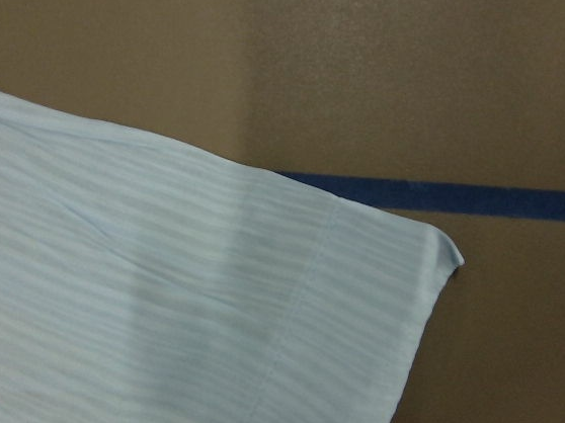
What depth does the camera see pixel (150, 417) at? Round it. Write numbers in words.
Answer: sixteen centimetres
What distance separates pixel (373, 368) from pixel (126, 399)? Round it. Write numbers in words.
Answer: nine centimetres
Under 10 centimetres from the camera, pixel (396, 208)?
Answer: no
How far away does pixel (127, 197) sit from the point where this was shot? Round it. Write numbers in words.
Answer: seventeen centimetres
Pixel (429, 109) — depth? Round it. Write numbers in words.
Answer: sixteen centimetres
